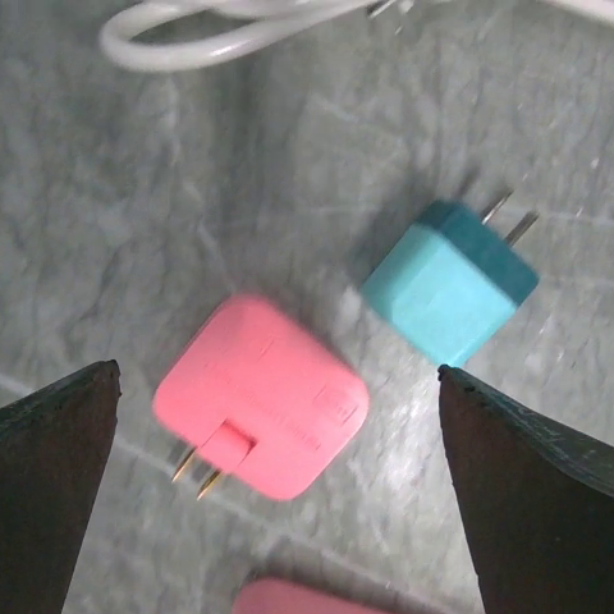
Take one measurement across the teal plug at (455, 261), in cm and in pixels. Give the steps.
Physical size ≈ 4.5 cm
Edge pixels: (412, 223), (513, 314)
Apparent size = sqrt((513 - 412)^2 + (314 - 223)^2) = 136 px
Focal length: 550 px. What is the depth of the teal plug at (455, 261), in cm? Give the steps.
Depth = focal length * physical size / apparent size = 550 * 4.5 / 136 = 18.2 cm
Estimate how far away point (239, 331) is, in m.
0.18
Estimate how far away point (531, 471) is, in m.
0.09
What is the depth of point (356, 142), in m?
0.19
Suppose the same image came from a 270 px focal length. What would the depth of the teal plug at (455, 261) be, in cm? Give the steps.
Depth = focal length * physical size / apparent size = 270 * 4.5 / 136 = 8.9 cm
